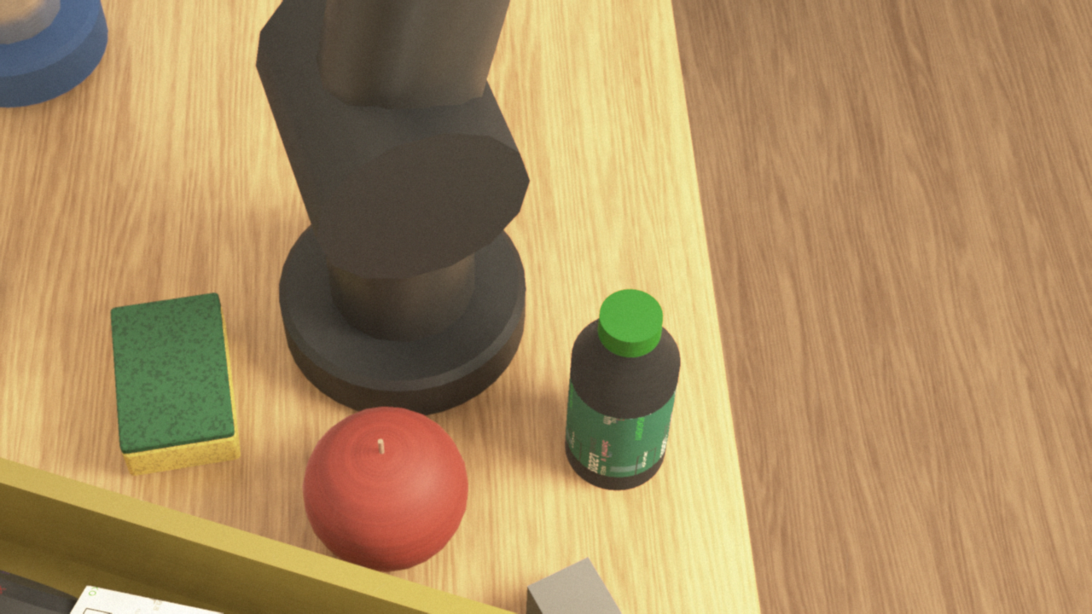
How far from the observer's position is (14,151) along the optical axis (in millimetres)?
975

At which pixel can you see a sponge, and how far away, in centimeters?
[173, 385], 85.4 centimeters

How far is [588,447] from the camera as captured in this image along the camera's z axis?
2.733 ft

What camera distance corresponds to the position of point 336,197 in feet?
2.37

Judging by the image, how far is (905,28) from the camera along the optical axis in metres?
1.90

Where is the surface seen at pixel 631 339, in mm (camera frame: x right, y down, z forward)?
(39, 15, 765)

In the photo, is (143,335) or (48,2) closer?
(143,335)

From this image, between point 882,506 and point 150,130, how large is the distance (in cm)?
84.5

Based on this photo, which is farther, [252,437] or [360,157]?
[252,437]

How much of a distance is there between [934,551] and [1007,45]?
2.148 feet

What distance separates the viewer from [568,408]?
83.3 cm

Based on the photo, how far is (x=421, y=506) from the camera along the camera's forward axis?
0.78 metres

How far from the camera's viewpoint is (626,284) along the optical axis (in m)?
0.93

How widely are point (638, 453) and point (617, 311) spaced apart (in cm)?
9.2

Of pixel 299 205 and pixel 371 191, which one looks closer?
pixel 371 191

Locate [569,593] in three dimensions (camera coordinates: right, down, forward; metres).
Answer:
(0.011, 0.136, 0.791)

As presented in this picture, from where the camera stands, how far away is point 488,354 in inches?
34.09

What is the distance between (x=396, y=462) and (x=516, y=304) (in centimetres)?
13.6
